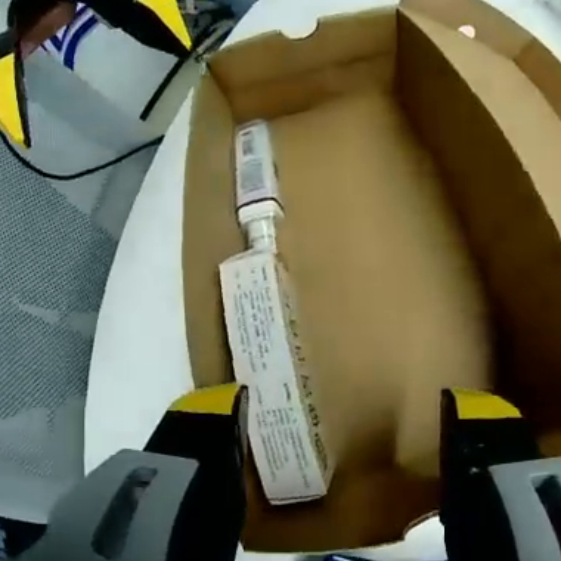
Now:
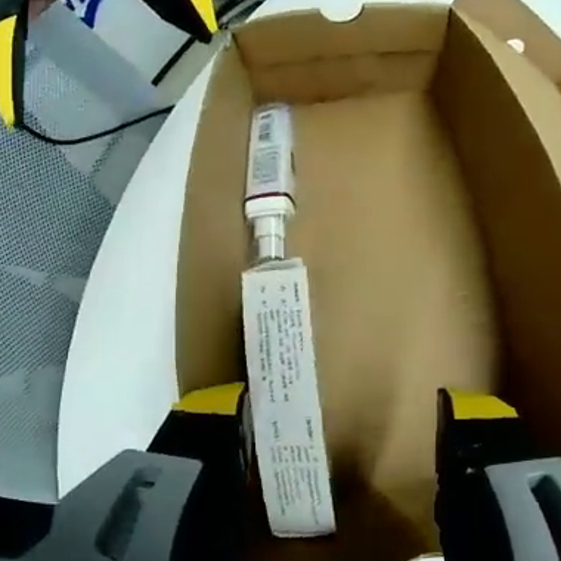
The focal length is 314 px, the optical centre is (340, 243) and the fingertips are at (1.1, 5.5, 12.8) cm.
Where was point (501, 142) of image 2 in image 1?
[460, 125]
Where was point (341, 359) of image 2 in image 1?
[337, 344]
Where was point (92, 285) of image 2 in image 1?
[105, 313]
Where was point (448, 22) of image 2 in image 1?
[397, 23]
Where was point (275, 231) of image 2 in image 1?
[267, 232]
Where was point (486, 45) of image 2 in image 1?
[433, 37]
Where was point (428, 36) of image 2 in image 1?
[382, 38]
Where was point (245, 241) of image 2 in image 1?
[241, 245]
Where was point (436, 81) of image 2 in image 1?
[397, 80]
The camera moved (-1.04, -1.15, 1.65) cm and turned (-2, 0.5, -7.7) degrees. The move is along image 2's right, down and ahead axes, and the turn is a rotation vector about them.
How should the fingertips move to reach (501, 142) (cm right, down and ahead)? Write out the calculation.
In image 1: (460, 125)
Lens distortion: too large to triangulate
Estimated depth ≈ 14.8 cm
Right of the camera ≈ 8.7 cm
Down from the camera ≈ -5.5 cm
Offset = (right, down, depth) - fingertips = (8.7, -5.5, 14.8) - (1.1, 5.5, 12.8) = (7.6, -11.0, 2.0) cm
Between the fingers? no
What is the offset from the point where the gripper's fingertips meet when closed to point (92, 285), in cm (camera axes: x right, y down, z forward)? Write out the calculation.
In image 1: (105, 313)
Lens distortion: too large to triangulate
Estimated depth ≈ 19.4 cm
Right of the camera ≈ -20.2 cm
Down from the camera ≈ 3.4 cm
Offset = (right, down, depth) - fingertips = (-20.2, 3.4, 19.4) - (1.1, 5.5, 12.8) = (-21.3, -2.1, 6.6) cm
Between the fingers? no
